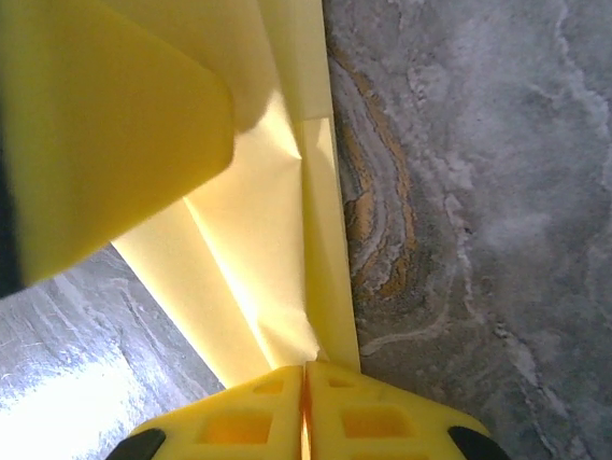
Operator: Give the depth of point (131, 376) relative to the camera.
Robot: It's about 13.2 centimetres away.
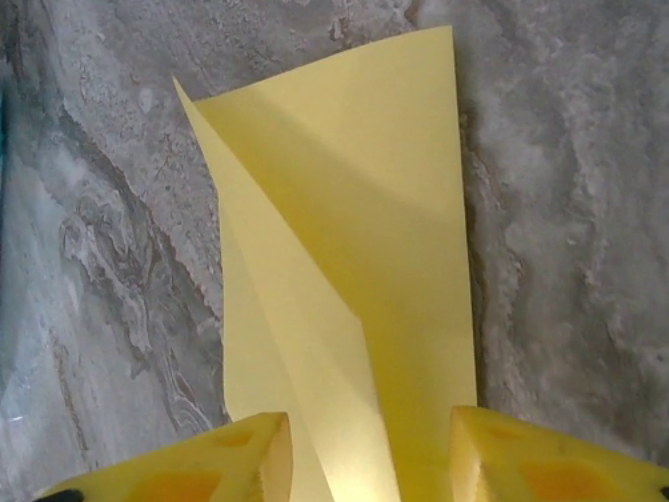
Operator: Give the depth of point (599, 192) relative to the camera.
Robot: It's about 9.6 centimetres away.
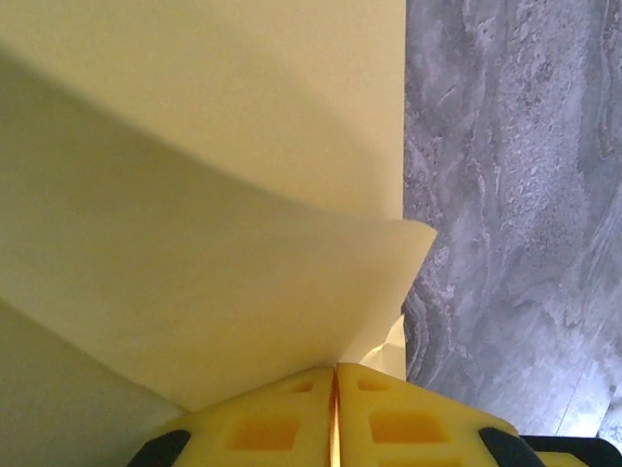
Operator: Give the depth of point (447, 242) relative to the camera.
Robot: It's about 10.8 centimetres away.
